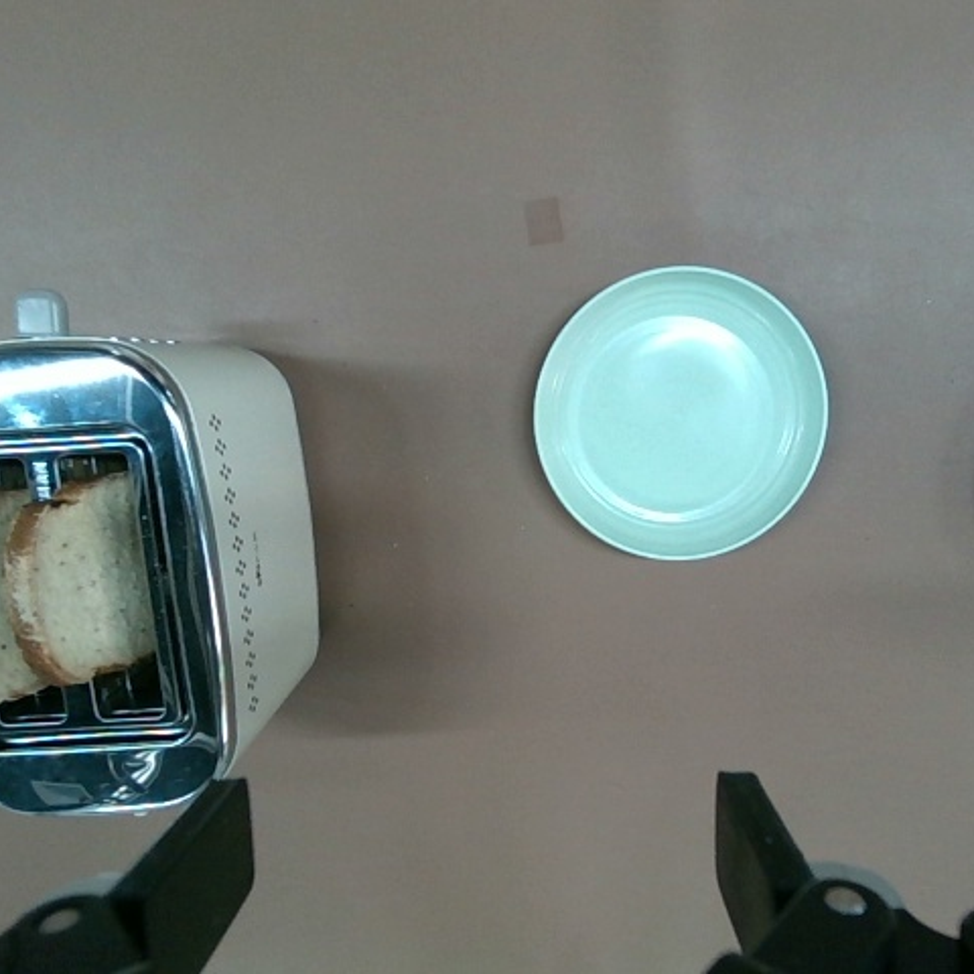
L/R offset to the empty mint-green plate @ (678, 414): right by 108 millimetres
distance from camera to the empty mint-green plate @ (678, 414): 549 millimetres
gripper line to the empty mint-green plate @ (678, 414), vertical (wrist cam): up by 84 millimetres
